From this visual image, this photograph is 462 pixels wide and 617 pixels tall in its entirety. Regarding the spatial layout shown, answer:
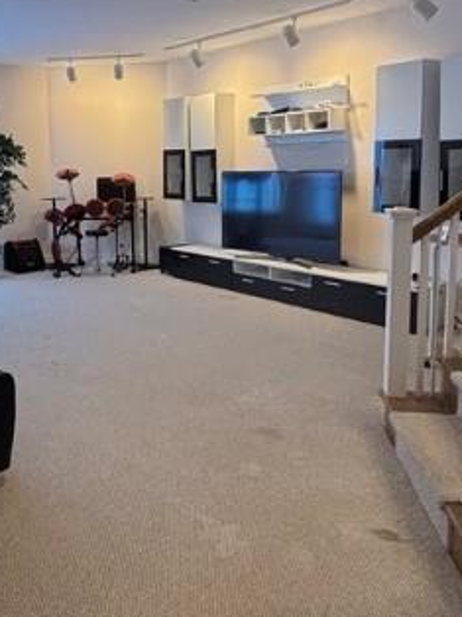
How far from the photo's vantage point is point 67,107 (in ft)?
25.8

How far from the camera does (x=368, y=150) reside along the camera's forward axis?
5972 millimetres

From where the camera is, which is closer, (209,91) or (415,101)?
(415,101)

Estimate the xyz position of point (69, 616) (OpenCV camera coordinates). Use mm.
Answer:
(-505, 923, 2064)

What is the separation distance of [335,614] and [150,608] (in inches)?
21.9

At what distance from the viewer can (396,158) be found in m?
5.39

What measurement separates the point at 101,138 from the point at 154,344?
13.6 feet

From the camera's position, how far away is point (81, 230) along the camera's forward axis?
776cm

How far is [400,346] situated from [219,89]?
4711 millimetres

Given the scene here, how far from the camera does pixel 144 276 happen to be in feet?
24.8

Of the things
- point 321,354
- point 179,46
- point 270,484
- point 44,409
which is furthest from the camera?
point 179,46

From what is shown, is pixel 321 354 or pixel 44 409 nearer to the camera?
pixel 44 409

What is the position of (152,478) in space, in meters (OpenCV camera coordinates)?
(-0.36, 0.71, 2.91)

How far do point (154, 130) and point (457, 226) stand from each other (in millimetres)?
5560

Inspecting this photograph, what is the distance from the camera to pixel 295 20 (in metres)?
5.86

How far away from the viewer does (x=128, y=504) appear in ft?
8.87

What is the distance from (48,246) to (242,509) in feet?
20.3

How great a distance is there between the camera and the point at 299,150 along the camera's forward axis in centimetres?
645

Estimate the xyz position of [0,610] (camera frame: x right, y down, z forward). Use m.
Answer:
(-0.72, 0.92, 2.05)

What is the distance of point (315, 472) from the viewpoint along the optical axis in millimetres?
3059

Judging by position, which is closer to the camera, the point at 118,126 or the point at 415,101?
the point at 415,101

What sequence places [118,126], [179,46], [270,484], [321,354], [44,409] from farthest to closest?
[118,126] > [179,46] > [321,354] > [44,409] > [270,484]

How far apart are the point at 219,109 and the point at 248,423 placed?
171 inches
